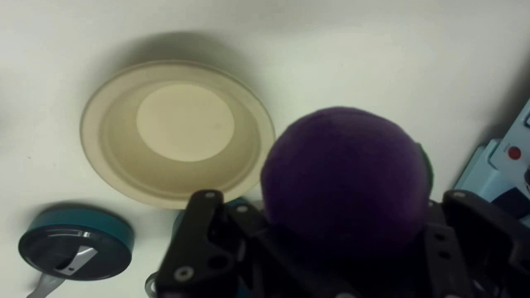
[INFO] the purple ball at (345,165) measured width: 5.5 cm
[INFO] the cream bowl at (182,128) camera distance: 29.0 cm
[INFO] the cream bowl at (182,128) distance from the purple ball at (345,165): 22.3 cm
